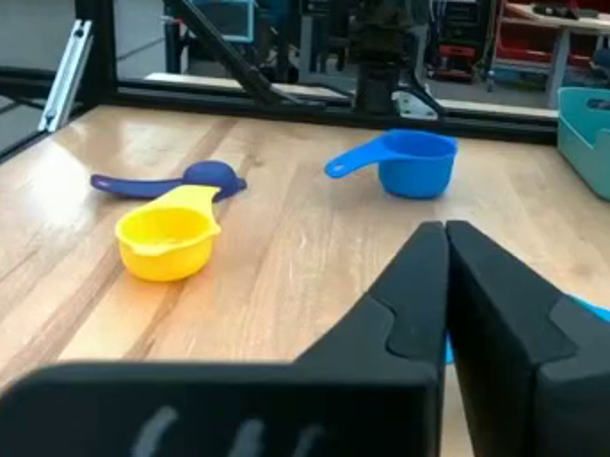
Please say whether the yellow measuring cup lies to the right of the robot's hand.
no
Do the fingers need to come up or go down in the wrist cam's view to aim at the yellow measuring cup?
For pointing at the yellow measuring cup, the required shift in the wrist image is down.
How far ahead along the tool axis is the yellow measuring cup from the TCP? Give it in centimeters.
The yellow measuring cup lies ahead of the gripper tips, along the gripper axis, by 23.5 cm.
